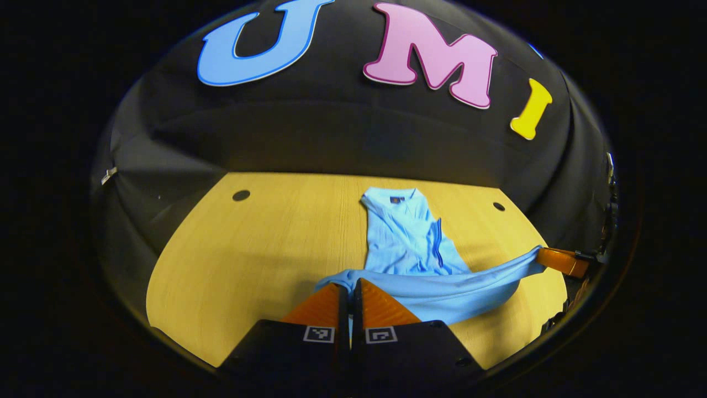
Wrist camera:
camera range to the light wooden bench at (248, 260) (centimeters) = 27.1
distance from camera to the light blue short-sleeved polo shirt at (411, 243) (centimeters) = 31.2
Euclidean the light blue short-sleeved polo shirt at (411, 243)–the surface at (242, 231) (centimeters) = 35.1
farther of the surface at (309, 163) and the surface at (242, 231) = surface at (309, 163)
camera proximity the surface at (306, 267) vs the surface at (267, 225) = surface at (306, 267)
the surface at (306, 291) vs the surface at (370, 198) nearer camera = surface at (306, 291)
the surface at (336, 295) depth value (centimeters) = 11.0
